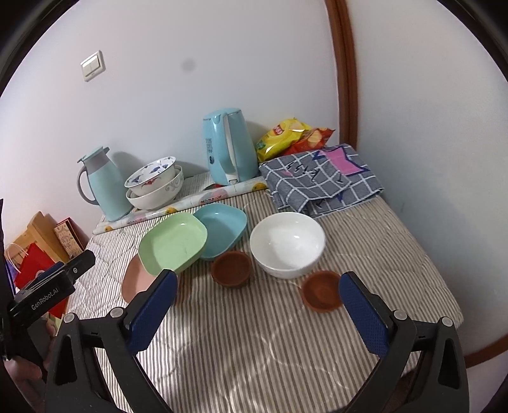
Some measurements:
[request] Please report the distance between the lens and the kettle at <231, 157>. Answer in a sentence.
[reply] From the lens, the kettle at <231, 157> is about 454 millimetres away.
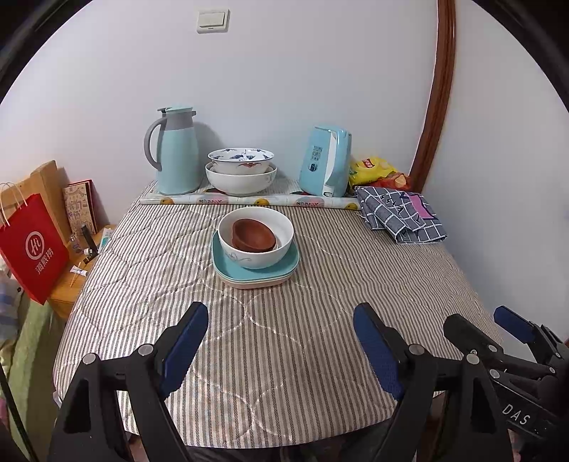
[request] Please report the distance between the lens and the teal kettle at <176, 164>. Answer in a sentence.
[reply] From the lens, the teal kettle at <176, 164> is about 490 millimetres away.
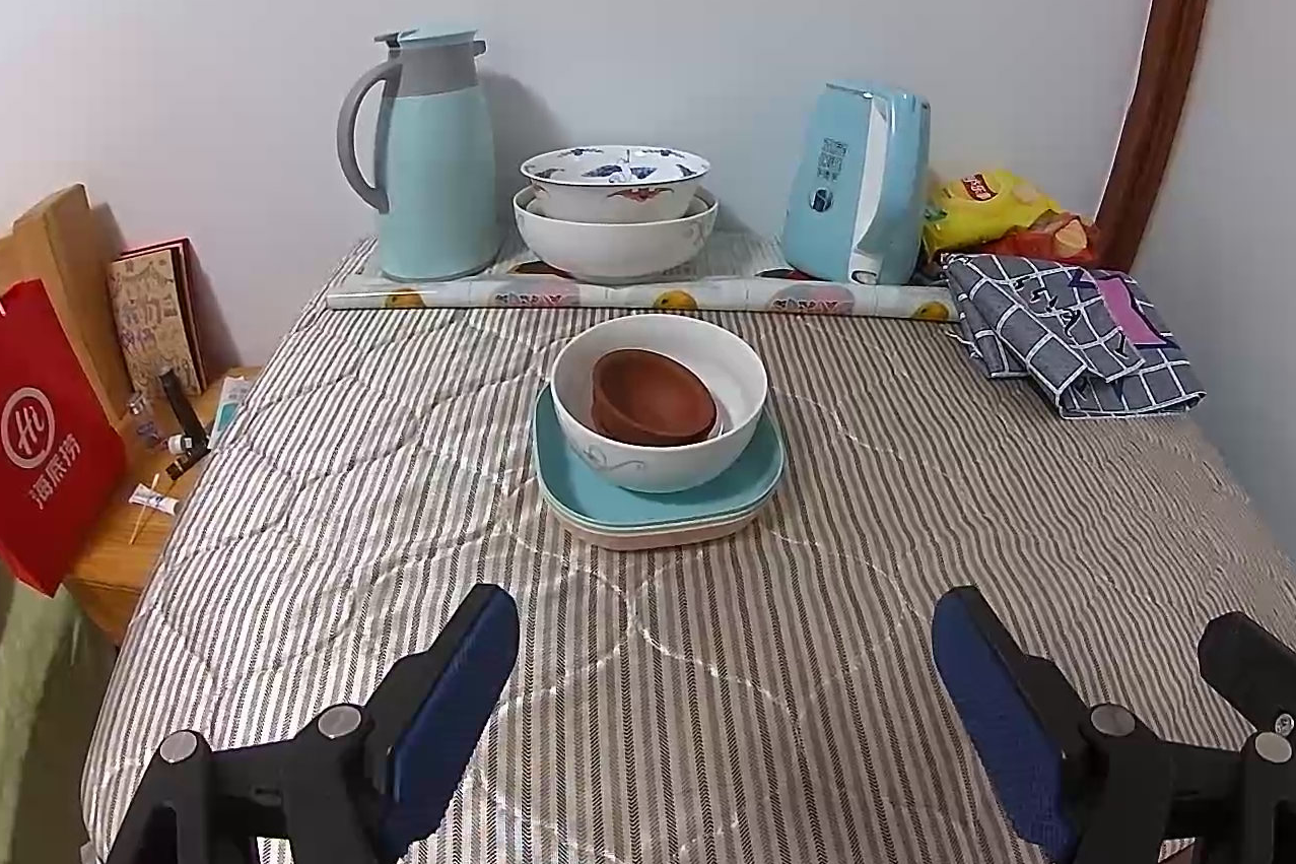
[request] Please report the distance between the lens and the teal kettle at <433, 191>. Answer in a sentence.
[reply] From the lens, the teal kettle at <433, 191> is about 492 millimetres away.
